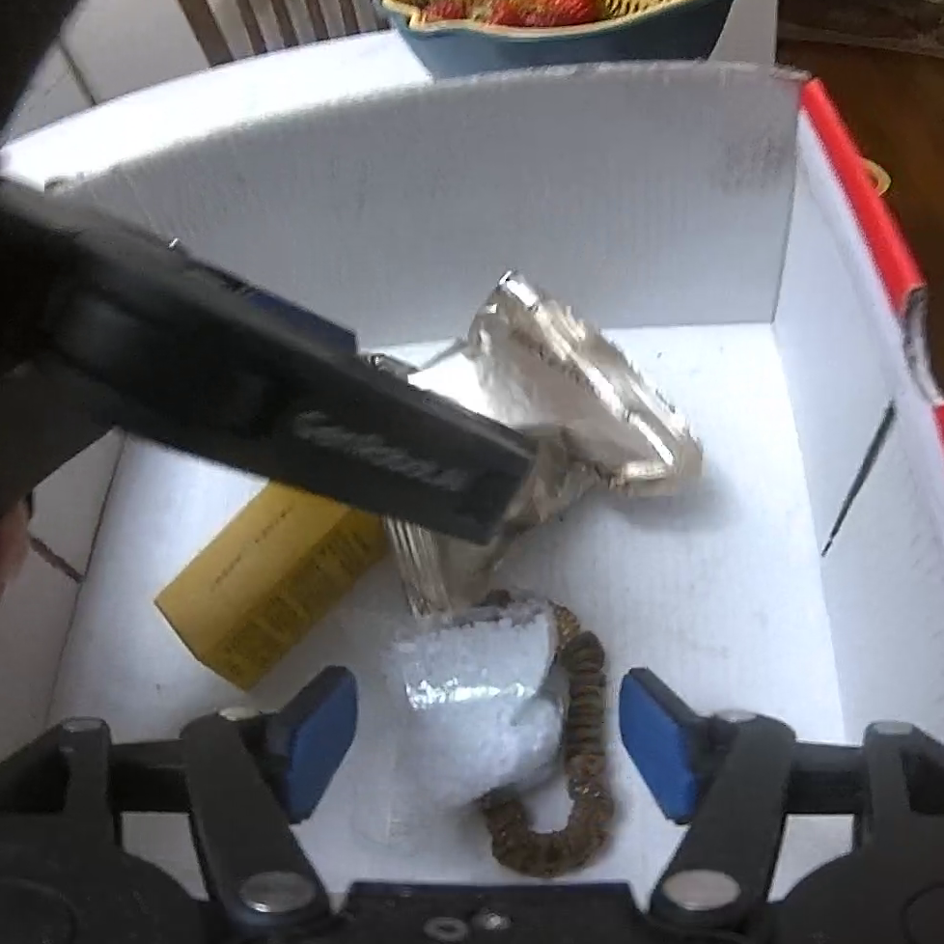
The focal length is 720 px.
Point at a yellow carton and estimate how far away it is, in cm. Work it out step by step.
Position in the image: (277, 593)
Opposite edges: (225, 527), (320, 621)
Apparent size = sqrt((320 - 225)^2 + (621 - 527)^2) = 134 px
Physical size ≈ 4.1 cm
Distance = focal length * physical size / apparent size = 720 * 4.1 / 134 = 22.0 cm
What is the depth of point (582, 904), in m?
0.056
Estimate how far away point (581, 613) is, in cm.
21.5
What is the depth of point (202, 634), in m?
0.197
